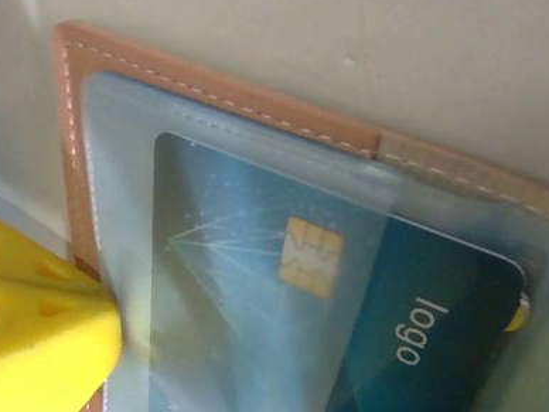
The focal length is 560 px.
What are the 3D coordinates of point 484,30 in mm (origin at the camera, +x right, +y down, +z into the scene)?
(23, -19, 62)

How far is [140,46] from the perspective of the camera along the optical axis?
0.09m

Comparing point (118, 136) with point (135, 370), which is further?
point (135, 370)

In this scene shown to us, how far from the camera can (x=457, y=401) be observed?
75mm

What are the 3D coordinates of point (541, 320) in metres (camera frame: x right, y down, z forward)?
(0.032, 0.014, 0.066)

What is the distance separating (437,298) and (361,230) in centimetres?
1.3

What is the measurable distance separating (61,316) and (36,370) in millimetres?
11

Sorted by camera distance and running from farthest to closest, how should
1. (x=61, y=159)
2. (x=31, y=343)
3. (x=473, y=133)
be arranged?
(x=61, y=159)
(x=31, y=343)
(x=473, y=133)

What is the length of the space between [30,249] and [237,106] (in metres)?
0.06

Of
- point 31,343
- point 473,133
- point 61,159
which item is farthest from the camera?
point 61,159

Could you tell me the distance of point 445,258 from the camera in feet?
0.23

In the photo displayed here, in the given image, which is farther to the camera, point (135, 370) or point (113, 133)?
point (135, 370)

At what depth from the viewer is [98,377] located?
10.8 cm

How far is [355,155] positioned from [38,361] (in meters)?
0.06

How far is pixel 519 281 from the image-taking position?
6.5 centimetres

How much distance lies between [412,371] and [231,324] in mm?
33

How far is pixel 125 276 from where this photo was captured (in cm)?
10.9

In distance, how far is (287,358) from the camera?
0.09 metres

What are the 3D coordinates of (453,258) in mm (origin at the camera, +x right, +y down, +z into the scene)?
(22, 7, 69)

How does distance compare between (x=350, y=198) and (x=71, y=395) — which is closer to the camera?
(x=350, y=198)

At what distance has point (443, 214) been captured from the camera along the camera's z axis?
6.8 cm

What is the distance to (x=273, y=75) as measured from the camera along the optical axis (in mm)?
78

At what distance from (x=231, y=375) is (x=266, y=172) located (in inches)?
1.62
